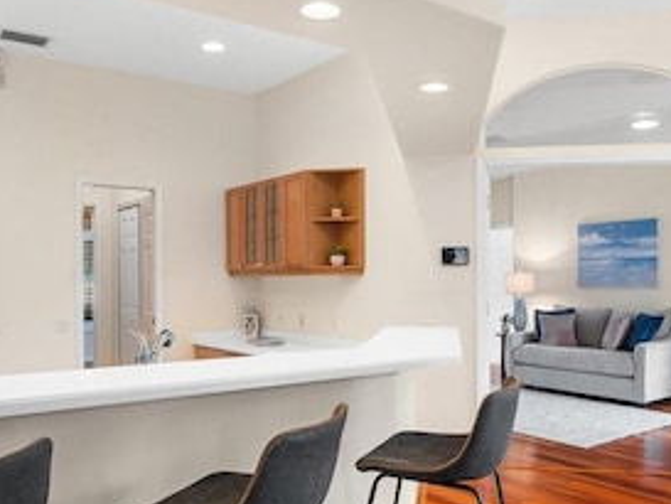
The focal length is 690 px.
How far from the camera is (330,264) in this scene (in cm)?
484

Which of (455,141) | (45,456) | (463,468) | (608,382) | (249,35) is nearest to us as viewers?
(45,456)

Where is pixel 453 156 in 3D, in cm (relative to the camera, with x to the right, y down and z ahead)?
(72, -58, 421)

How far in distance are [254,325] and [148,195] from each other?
1.36m

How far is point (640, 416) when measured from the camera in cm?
589

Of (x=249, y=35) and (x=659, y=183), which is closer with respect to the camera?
(x=249, y=35)

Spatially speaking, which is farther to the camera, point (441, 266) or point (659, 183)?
point (659, 183)

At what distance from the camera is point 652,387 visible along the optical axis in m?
6.28

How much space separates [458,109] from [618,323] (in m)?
4.40

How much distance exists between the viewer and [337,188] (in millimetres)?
4968

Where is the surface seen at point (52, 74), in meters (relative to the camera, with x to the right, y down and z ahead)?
(-2.00, -1.25, 4.99)

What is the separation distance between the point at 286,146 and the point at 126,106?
124cm

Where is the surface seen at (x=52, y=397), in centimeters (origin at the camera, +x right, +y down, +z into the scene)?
(-63, 32, 154)

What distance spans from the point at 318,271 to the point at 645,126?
3.36m

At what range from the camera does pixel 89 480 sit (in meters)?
1.74

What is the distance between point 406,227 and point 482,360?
3.16ft

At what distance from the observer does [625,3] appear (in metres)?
3.99

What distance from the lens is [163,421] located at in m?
1.86

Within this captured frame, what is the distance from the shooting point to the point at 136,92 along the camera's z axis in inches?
211

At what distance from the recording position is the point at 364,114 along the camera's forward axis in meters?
4.75

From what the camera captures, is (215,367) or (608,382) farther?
(608,382)

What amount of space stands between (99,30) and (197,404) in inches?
130

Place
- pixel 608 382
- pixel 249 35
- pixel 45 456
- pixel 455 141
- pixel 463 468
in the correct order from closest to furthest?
pixel 45 456
pixel 463 468
pixel 455 141
pixel 249 35
pixel 608 382
